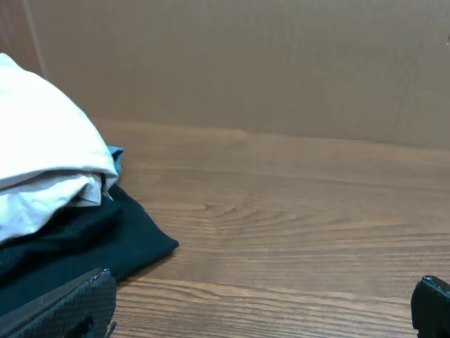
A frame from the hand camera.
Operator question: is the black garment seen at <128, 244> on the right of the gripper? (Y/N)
N
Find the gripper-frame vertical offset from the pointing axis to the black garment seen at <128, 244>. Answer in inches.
It's 4.5 in down.
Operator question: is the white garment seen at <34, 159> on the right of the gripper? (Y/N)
N
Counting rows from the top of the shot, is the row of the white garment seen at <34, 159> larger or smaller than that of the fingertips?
The row number is smaller for the white garment seen at <34, 159>.
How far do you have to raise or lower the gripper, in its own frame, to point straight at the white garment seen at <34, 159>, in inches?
Move 0.9 in down.
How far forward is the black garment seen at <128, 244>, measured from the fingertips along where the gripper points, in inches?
Looks like 6.5 in.
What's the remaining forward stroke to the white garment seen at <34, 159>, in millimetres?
Something like 150 mm.
